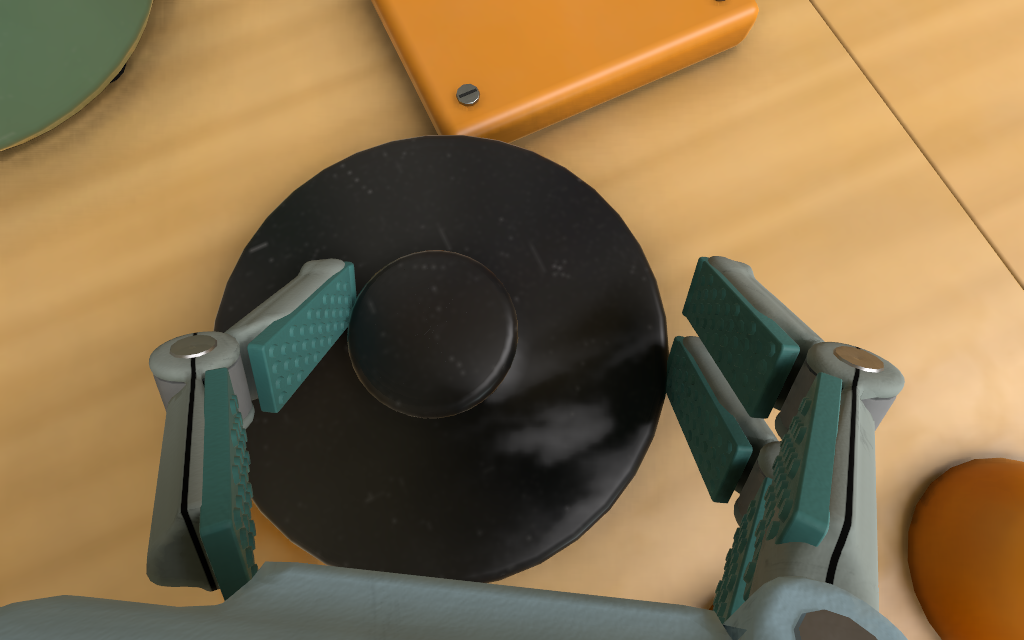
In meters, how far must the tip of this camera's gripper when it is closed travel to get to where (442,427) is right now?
0.039

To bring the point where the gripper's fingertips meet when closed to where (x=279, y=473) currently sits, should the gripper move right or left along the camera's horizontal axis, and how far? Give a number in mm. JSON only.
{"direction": "left", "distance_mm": 70}

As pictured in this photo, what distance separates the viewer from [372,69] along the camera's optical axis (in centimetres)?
19.7

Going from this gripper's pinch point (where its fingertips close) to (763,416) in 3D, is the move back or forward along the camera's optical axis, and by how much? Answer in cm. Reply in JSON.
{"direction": "back", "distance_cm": 3.7}

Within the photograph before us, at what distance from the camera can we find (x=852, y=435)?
6.4 centimetres

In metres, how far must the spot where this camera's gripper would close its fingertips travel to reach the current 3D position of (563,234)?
0.038

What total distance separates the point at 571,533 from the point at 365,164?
13.6 cm

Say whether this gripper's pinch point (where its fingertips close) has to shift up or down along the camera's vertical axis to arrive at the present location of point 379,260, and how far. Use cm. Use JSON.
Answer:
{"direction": "up", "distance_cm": 1.9}

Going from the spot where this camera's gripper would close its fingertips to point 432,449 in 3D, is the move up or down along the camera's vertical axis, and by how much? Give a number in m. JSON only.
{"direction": "down", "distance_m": 0.038}

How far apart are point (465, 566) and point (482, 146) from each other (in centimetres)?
13.4

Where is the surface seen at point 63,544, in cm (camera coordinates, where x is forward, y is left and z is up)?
(15.8, 15.6, -7.8)

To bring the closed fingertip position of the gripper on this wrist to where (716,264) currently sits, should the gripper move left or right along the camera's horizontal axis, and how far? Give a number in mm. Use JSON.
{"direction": "right", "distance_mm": 53}

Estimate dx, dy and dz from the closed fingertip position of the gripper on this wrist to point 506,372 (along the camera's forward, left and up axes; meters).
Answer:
(-0.001, 0.003, -0.015)

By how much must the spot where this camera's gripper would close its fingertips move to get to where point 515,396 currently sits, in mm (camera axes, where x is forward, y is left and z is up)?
(8, 0, -23)

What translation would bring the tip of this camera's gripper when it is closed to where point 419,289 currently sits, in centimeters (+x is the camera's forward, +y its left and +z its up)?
(0.2, 2.8, 0.9)

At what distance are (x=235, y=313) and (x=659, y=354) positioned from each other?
136 mm

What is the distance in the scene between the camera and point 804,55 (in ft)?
0.652

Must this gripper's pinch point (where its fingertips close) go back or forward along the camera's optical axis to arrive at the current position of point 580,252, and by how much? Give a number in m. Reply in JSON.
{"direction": "forward", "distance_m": 0.018}

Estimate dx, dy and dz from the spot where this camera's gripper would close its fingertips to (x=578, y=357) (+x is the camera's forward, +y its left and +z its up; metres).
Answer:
(0.011, -0.020, -0.012)

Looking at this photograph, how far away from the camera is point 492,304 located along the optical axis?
0.431 feet
